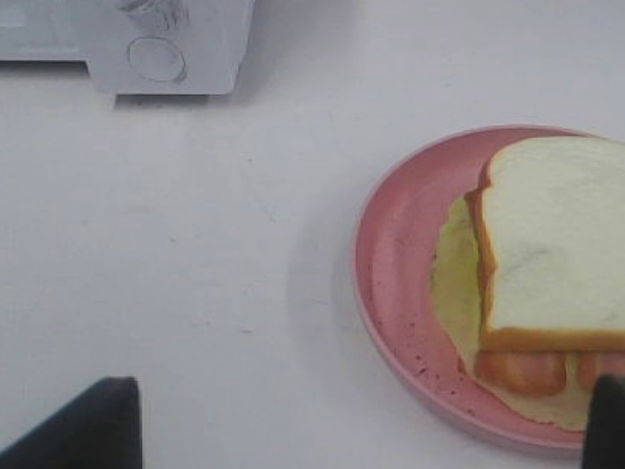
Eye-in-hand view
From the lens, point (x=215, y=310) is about 43.7 cm away.
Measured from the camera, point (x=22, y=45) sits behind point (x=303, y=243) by 8.0 cm.
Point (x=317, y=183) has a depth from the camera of 49.3 cm.
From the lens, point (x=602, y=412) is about 11.1 cm away.
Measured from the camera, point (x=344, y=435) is 38.4 cm away.
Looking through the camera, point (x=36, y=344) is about 43.0 cm away.
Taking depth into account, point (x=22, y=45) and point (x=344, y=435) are 34.9 cm apart.
